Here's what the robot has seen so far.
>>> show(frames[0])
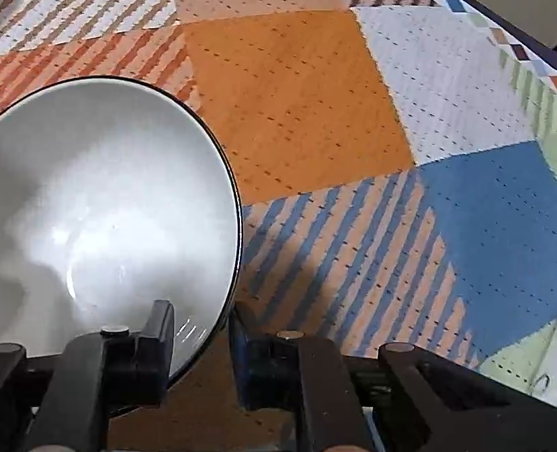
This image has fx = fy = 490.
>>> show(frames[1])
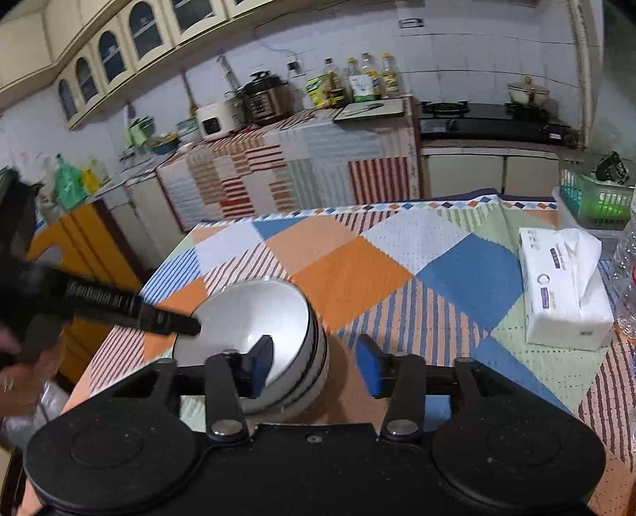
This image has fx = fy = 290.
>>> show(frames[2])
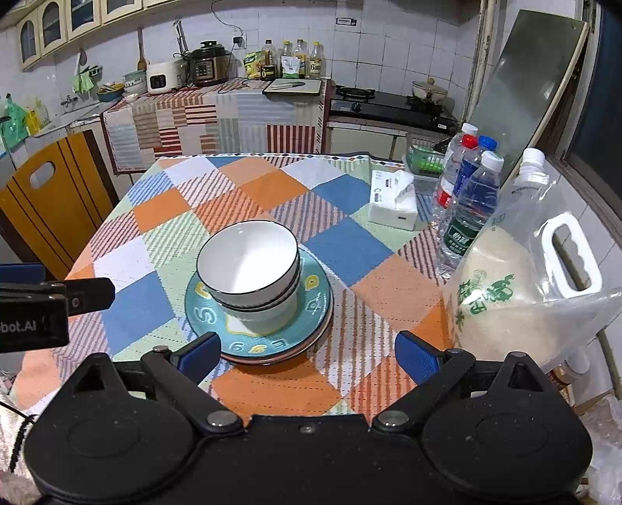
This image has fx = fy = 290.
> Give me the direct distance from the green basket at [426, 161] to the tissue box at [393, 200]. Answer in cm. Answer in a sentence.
The Euclidean distance from the green basket at [426, 161] to the tissue box at [393, 200] measures 15.4 centimeters.
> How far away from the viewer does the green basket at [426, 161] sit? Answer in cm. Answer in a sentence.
The camera sees the green basket at [426, 161] at a depth of 57.4 centimeters.
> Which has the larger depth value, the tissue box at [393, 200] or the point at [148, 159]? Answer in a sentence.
Of the tissue box at [393, 200] and the point at [148, 159], the more distant from the viewpoint is the point at [148, 159].
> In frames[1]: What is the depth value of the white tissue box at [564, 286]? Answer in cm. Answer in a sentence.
The white tissue box at [564, 286] sits 20.3 centimeters from the camera.
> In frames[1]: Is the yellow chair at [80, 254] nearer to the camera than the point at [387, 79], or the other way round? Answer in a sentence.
Checking the point at [387, 79] against the yellow chair at [80, 254], the one with less depth is the yellow chair at [80, 254].
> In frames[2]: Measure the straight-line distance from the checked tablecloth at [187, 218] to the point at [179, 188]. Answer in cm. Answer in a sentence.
Taking depth into account, the checked tablecloth at [187, 218] and the point at [179, 188] are 13.6 centimeters apart.
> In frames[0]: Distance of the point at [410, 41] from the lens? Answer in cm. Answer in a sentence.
In camera coordinates, the point at [410, 41] has a depth of 33.4 centimeters.
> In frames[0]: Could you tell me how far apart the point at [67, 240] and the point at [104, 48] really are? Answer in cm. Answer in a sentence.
Taking depth into account, the point at [67, 240] and the point at [104, 48] are 14.6 centimeters apart.
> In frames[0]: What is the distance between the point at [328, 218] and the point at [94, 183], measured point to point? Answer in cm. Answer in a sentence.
The distance separating the point at [328, 218] and the point at [94, 183] is roughly 13.7 centimeters.
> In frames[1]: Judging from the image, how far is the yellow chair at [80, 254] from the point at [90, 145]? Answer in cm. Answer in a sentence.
distance from the yellow chair at [80, 254] to the point at [90, 145] is roughly 205.1 centimeters
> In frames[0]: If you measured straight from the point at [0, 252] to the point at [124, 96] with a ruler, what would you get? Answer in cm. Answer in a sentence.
distance from the point at [0, 252] to the point at [124, 96] is roughly 7.5 centimeters
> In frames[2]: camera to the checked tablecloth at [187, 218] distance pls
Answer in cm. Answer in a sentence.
Looking through the camera, the checked tablecloth at [187, 218] is about 57.0 centimeters away.
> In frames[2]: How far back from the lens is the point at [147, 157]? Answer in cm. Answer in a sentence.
Seen from the camera, the point at [147, 157] lies at a depth of 150.3 centimeters.
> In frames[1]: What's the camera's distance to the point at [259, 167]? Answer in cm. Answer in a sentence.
The distance between the lens and the point at [259, 167] is 128.8 centimeters.
